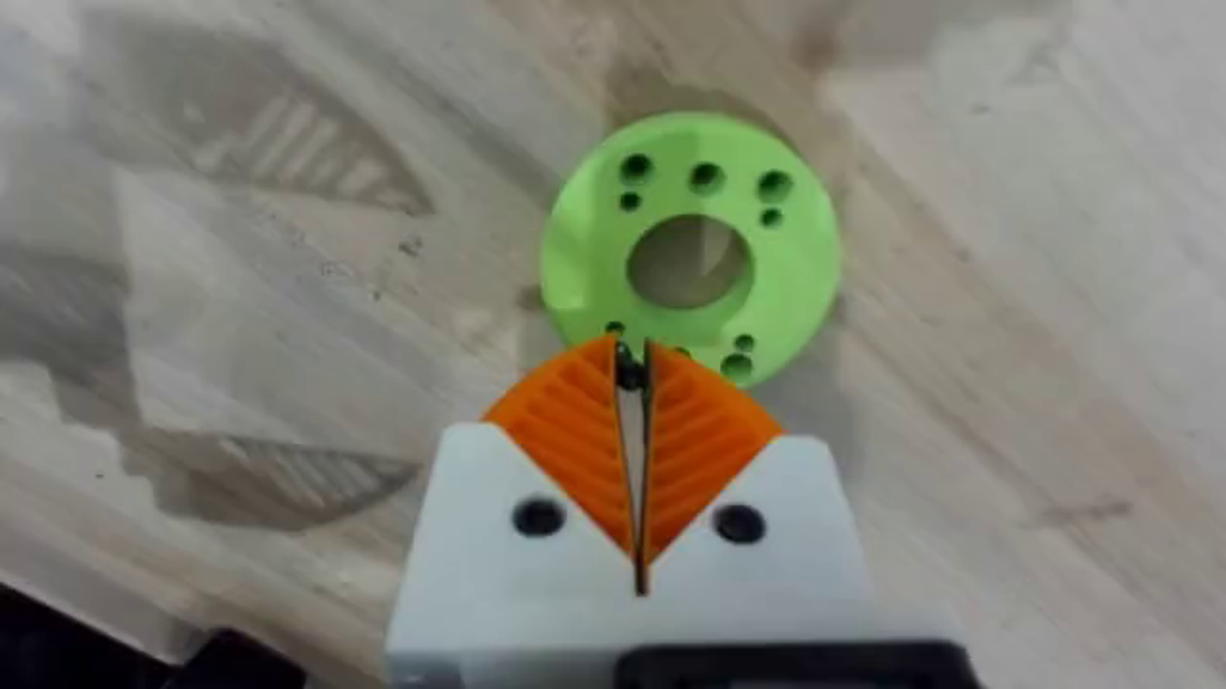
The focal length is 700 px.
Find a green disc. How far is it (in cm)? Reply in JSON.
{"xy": [692, 163], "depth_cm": 19.2}
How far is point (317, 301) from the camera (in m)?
0.234
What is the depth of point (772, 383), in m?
0.246
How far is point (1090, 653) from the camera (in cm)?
30.5
